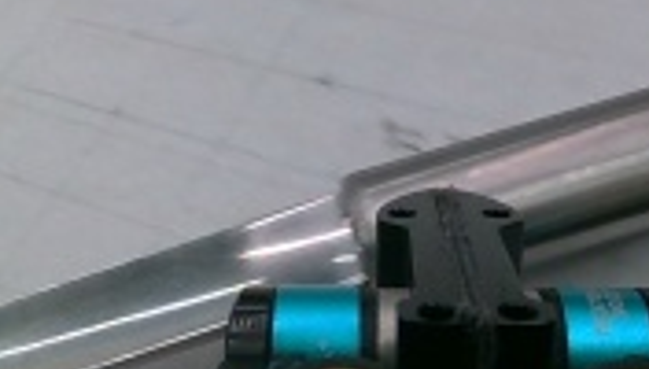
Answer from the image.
**What depth would a depth sensor at the camera report for point (156,49)? I need it in inches.**
6.5

**Of the two, point (315,252) and point (595,359), which one is farther back?**
point (315,252)

**how much further is point (94,256) than point (455,249) from the cam
I need it in inches.**
1.9

**depth of point (178,149)
I need it in inches.**
5.8

**Taking 10 in as the threshold, is point (455,153) beyond it from the camera? Return a boolean.**
False

